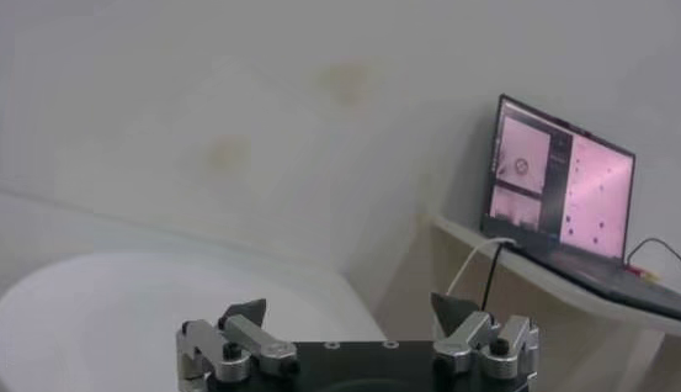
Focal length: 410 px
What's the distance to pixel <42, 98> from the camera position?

565 mm

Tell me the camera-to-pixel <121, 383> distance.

292 mm

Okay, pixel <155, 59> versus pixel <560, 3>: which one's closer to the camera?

pixel <155, 59>

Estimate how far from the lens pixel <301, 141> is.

691 mm

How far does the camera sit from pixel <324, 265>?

749 mm

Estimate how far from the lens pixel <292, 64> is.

662 mm

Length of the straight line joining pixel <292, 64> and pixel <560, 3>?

544 mm

